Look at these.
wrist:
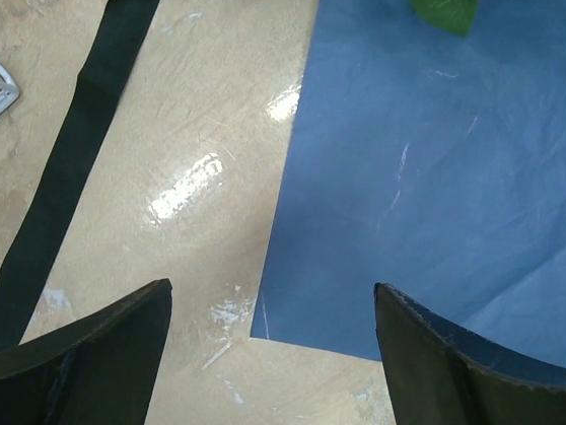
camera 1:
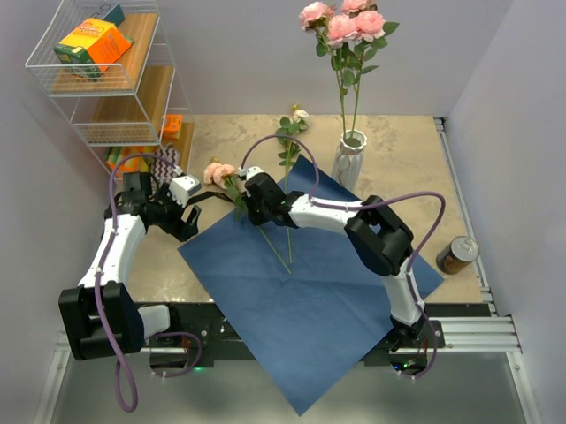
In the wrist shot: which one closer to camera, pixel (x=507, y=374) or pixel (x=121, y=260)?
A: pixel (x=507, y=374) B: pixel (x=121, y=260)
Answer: A
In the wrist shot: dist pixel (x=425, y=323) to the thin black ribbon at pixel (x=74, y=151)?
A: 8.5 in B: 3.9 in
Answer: A
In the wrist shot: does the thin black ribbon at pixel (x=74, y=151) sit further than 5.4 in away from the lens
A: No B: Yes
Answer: B
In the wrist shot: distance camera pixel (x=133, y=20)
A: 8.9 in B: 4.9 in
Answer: A
